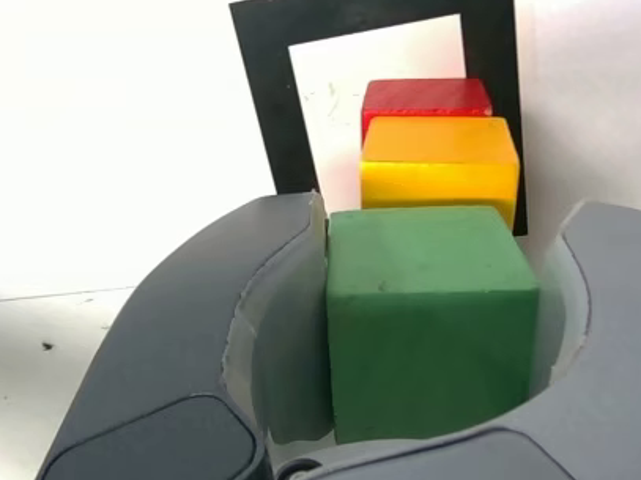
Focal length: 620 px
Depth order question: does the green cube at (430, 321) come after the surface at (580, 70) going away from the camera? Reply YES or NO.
NO
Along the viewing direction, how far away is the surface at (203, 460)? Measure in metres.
about 0.069 m
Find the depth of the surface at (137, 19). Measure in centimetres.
about 22.8 cm
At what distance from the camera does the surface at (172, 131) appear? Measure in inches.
about 9.7 in
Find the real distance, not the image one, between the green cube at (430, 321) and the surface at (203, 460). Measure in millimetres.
about 56 mm
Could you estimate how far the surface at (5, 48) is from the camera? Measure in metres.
about 0.240 m
